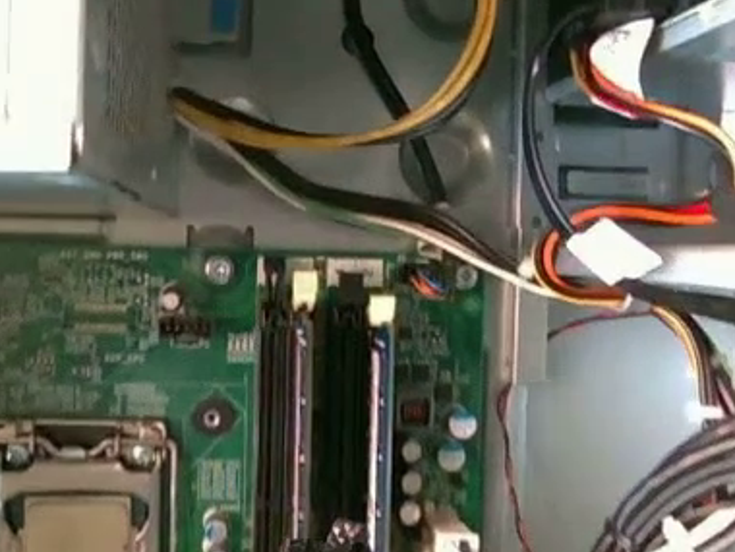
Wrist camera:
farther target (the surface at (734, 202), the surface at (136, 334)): surface at (136, 334)
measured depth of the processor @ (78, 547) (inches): 8.3
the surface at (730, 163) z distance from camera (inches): 6.7
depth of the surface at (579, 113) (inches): 9.6
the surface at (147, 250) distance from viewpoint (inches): 8.6
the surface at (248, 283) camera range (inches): 8.8
